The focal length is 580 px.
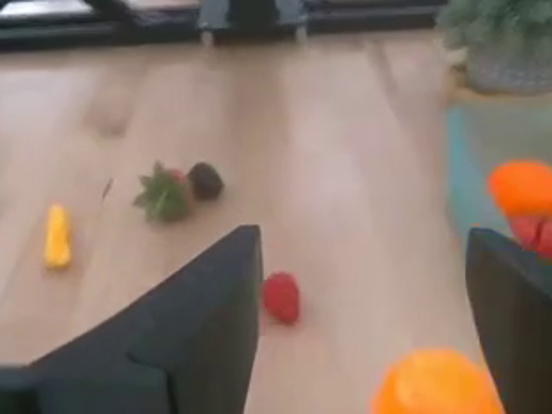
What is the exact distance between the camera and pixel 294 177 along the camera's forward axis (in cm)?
44.0

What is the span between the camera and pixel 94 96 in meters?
0.566

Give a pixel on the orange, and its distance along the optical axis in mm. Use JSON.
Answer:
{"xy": [436, 413], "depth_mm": 231}

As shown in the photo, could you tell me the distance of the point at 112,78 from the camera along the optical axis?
1.950ft

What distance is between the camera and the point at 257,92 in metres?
0.555

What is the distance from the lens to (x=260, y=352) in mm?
313

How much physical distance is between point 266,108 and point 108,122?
0.471 ft

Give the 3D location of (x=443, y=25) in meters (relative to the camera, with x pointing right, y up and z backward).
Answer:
(0.146, 0.158, -0.479)

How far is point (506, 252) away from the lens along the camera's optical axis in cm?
9.3

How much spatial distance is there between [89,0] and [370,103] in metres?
0.349

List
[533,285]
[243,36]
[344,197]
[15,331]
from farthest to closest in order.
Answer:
[243,36]
[344,197]
[15,331]
[533,285]

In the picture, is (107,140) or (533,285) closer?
(533,285)

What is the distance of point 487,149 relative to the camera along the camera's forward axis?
38.9cm

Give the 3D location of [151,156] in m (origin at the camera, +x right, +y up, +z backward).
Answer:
(-0.101, 0.042, -0.473)

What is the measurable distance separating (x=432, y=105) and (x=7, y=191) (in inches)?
14.40

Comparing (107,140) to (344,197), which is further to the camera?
(107,140)

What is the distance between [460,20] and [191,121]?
24.9 cm

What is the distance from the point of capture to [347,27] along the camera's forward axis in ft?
2.194
